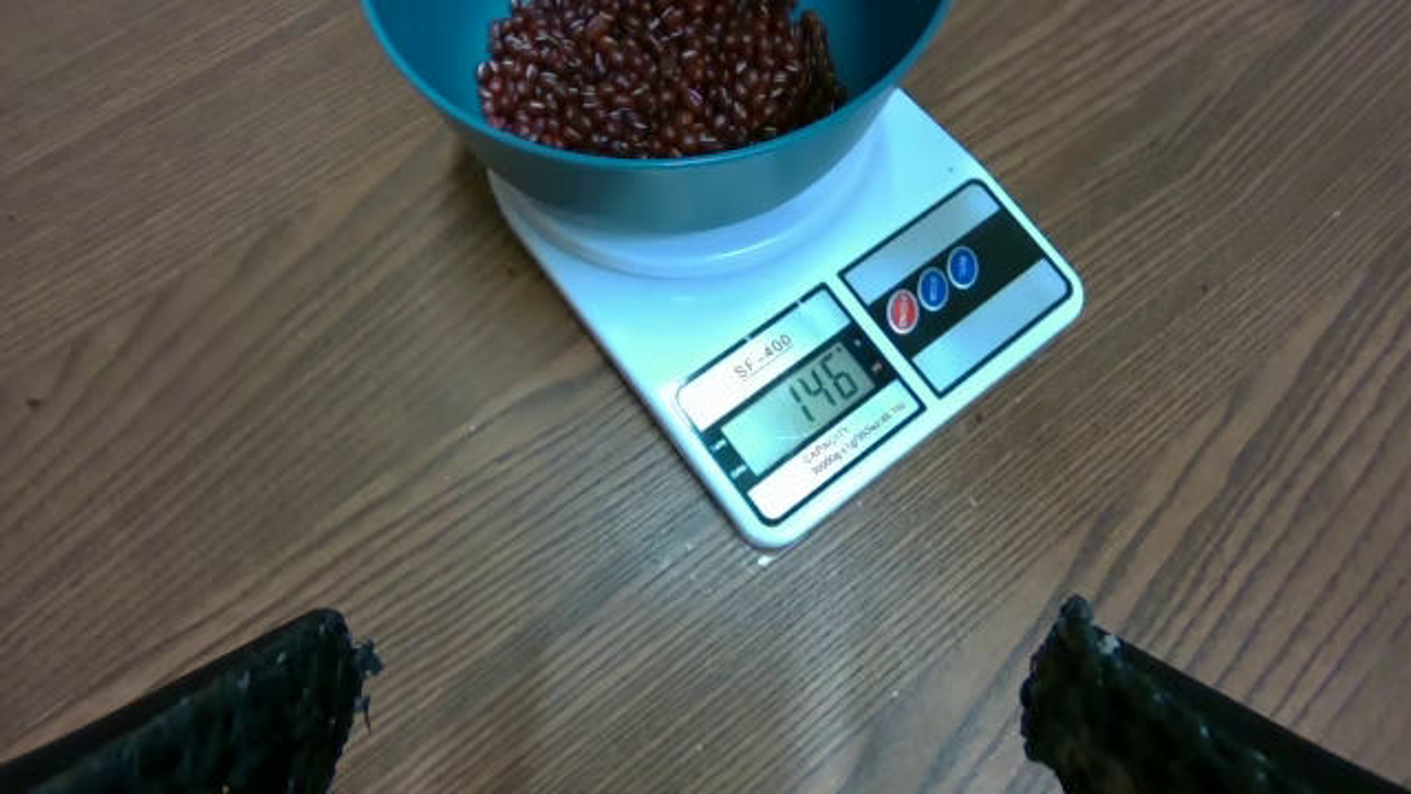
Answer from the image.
### Is the display narrow enough to be grasped by fingers that can open only to 0.95 centimeters?
no

### i want the display at (825, 387) where the scale at (860, 305) is. how far left/right, up/down and forward/back in camera terms? Round it.
1 centimeter to the right, 3 centimeters up, 1 centimeter forward

### To put the display at the blue bowl at (693, 195), which way in the frame must it move? Answer with up or down.
up

